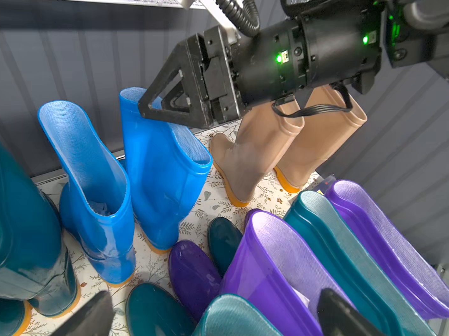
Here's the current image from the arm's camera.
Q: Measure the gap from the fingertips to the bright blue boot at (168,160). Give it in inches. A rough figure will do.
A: Distance from the claw tips to the bright blue boot at (168,160) is estimated at 7 inches.
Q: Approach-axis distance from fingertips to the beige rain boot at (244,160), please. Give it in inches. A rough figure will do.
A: In the gripper's forward direction, the gap from the tips to the beige rain boot at (244,160) measures 15 inches.
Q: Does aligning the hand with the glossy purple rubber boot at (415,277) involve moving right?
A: Yes.
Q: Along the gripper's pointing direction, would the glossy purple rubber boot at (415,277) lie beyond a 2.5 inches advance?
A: Yes.
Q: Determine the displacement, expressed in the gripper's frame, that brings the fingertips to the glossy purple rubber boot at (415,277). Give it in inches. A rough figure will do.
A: The hand-frame displacement from the fingertips to the glossy purple rubber boot at (415,277) is 8 inches right, 4 inches down and 3 inches forward.
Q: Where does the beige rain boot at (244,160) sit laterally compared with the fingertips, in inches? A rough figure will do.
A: To line the gripper up with the beige rain boot at (244,160), it needs to move 3 inches right.
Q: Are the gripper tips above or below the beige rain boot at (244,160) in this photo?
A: In the photo, the gripper tips are below the beige rain boot at (244,160).
